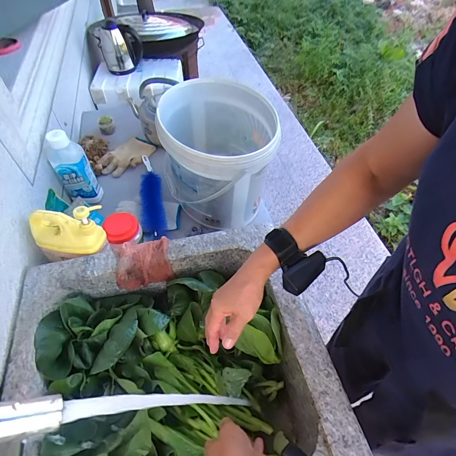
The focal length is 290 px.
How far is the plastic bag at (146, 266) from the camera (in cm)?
64.3
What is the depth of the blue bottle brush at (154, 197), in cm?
92.8
